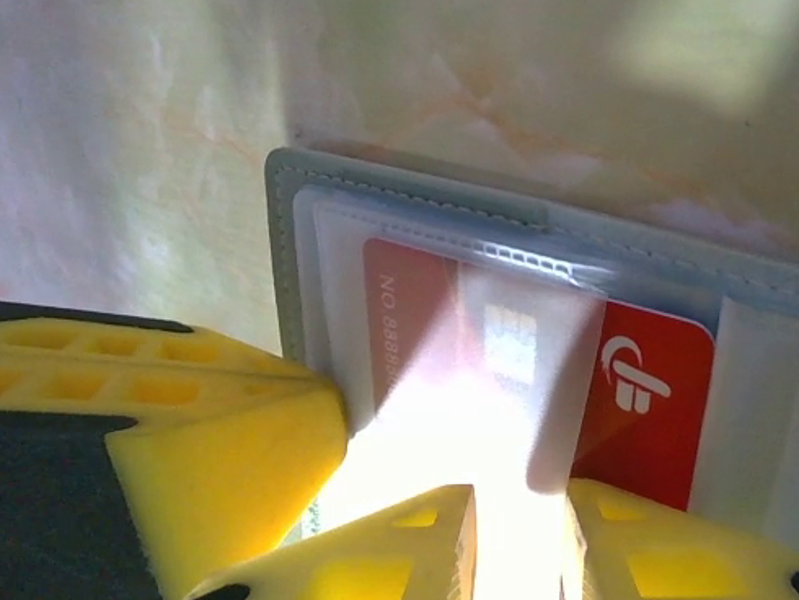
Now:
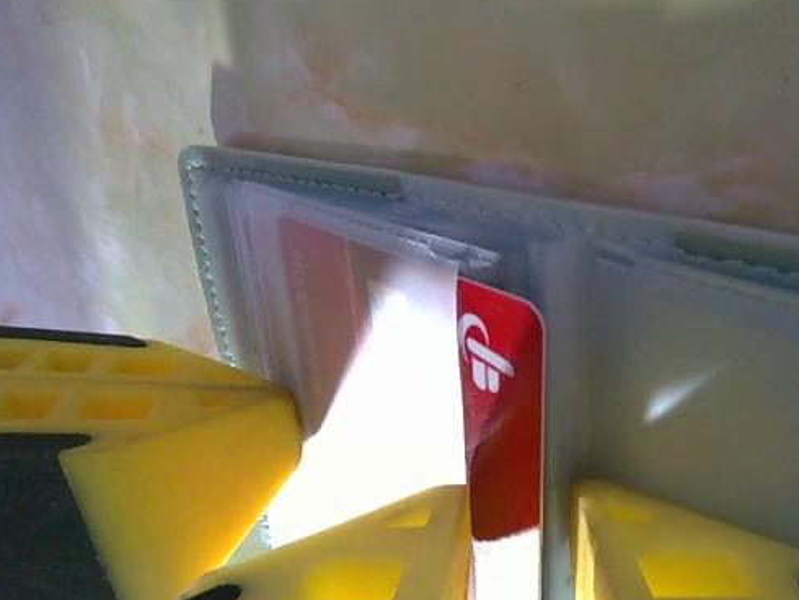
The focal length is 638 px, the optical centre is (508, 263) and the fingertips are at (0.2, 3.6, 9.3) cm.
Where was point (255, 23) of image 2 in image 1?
[392, 25]
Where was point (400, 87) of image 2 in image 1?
[580, 111]
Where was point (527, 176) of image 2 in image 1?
[739, 225]
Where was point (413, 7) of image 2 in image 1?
[615, 24]
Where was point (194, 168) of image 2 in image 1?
[284, 171]
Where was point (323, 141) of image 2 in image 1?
[460, 160]
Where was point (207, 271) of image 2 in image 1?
[284, 279]
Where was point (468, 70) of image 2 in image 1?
[680, 102]
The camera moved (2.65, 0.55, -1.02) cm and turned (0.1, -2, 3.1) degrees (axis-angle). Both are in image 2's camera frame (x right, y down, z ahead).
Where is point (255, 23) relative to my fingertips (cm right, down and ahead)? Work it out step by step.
Same point in image 1: (392, 25)
Lens distortion: small
Corrected for the turn = (392, 25) rotated by (-0.1, 2, -3.1) degrees = (402, 34)
Shift in x = 402 − 255 = 147 px
Pixels from centre = 402 − 508 = -106 px
Depth = (focal length × move right − pixels from centre × move ahead) / shift = (638 × 2.65 − (-106) × (-1.02)) / 147 = (1690.7 − 108.12) / 147 = 1582.58 / 147 = 10.8 cm
Right of the camera = (x − centre x) × depth / focal length = (255 − 508) × 10.8 / 638 = -4.3 cm
Down from the camera = (y − centre y) × depth / focal length = (23 − 263) × 10.8 / 638 = -4.1 cm
Offset = (right, down, depth) − fingertips = (-4.3, -4.1, 10.8) − (0.2, 3.6, 9.3) = (-4.5, -7.7, 1.5) cm
Between the fingers? no
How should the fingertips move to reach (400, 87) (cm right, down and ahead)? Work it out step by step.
Same point in image 1: (580, 111)
Lens distortion: small
Corrected for the turn = (580, 111) rotated by (-0.1, 2, -3.1) degrees = (594, 107)
Shift in x = 594 − 400 = 194 px
Pixels from centre = 594 − 508 = 86 px
Depth = (focal length × move right − pixels from centre × move ahead) / shift = (638 × 2.65 − 86 × (-1.02)) / 194 = (1690.7 − (-87.72)) / 194 = 1778.42 / 194 = 9.2 cm
Right of the camera = (x − centre x) × depth / focal length = (400 − 508) × 9.2 / 638 = -1.6 cm
Down from the camera = (y − centre y) × depth / focal length = (87 − 263) × 9.2 / 638 = -2.5 cm
Offset = (right, down, depth) − fingertips = (-1.6, -2.5, 9.2) − (0.2, 3.6, 9.3) = (-1.8, -6.1, -0.1) cm
Between the fingers? no
